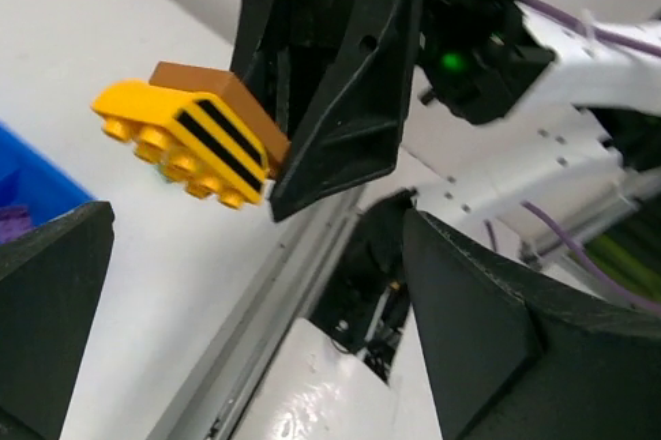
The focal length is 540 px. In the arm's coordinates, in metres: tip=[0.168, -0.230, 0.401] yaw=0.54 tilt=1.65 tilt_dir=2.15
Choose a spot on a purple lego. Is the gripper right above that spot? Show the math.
Purple lego: at (12, 222)
Going straight down, the gripper lands: below the image
Error right in the image ≈ -0.100 m
Error up in the image ≈ 0.215 m
Image right, in the arm's axes = (cos(yaw), sin(yaw)) = (cos(0.54), sin(0.54)) = (0.858, 0.514)
Image up, in the arm's axes = (-sin(yaw), cos(yaw)) = (-0.514, 0.858)
Move = error right · image right + error up · image up = -0.100 · (0.858, 0.514) + 0.215 · (-0.514, 0.858) = (-0.196, 0.133) m
New position = tip + move = (0.168, -0.230) + (-0.196, 0.133) = (-0.028, -0.097) m
Length of the move = √((-0.196)² + 0.133²) = 0.237 m
Lined up (within 0.02 m)? 0.237 ≥ 0.02, so no
